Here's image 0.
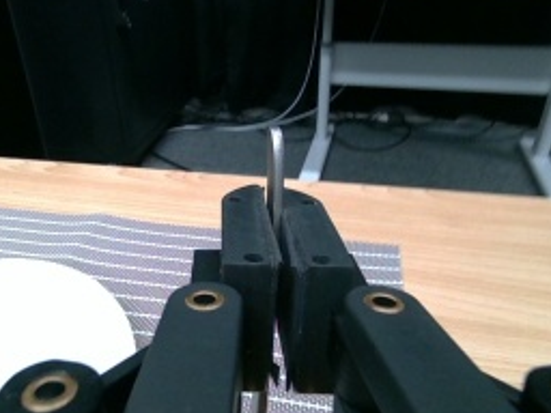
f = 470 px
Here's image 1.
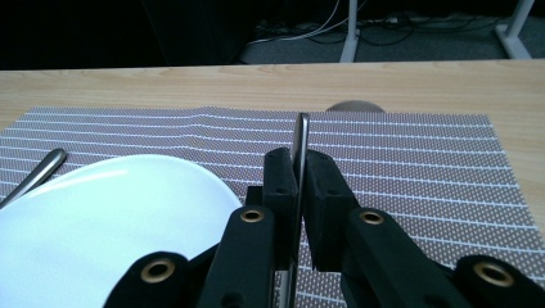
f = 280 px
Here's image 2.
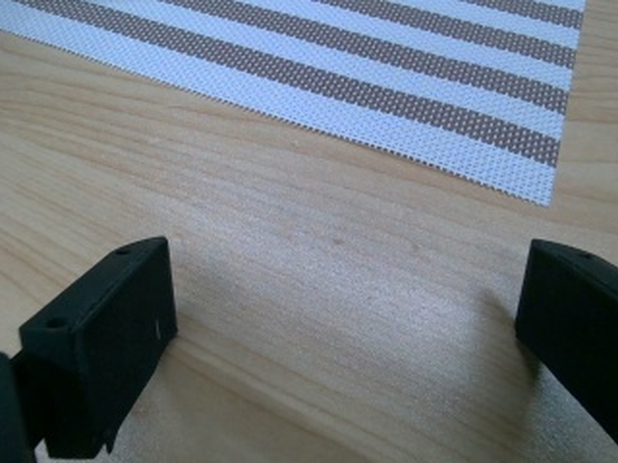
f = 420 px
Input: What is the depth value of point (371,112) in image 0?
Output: 78.3 inches
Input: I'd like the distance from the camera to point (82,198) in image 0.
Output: 14.6 inches
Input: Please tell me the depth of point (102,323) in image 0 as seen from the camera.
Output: 9.6 inches
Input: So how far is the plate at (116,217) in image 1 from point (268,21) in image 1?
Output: 76.0 inches
